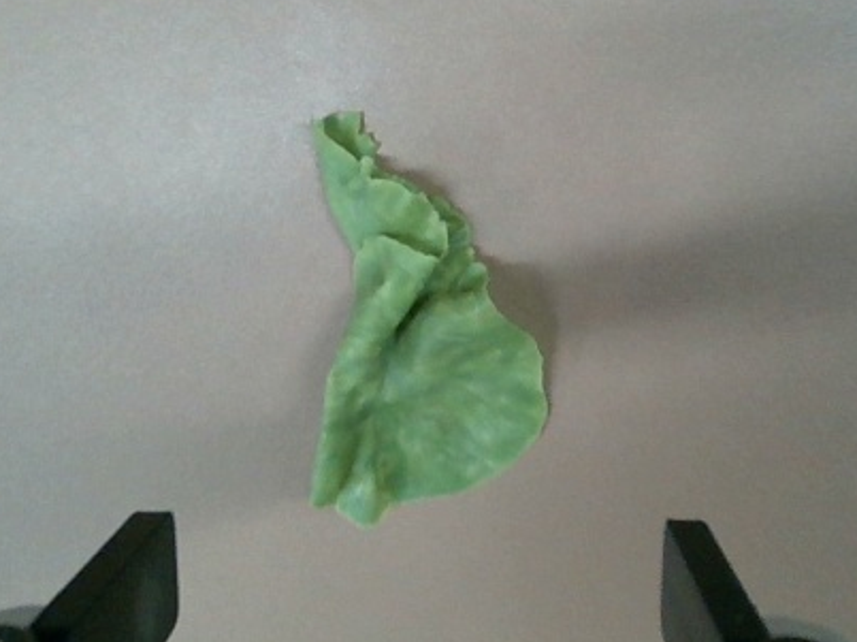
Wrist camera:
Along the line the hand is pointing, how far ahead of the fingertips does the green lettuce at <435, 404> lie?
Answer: 13.3 centimetres
